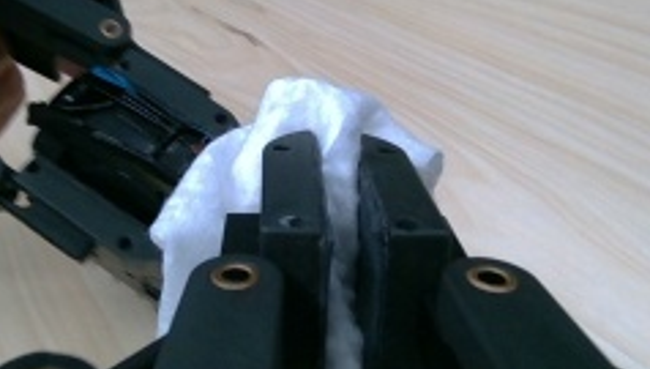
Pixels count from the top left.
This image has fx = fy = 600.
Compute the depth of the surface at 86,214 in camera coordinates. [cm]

13.0 cm

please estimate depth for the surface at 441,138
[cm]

26.9 cm

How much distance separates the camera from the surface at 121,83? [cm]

14.9 cm

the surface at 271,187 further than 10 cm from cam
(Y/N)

N

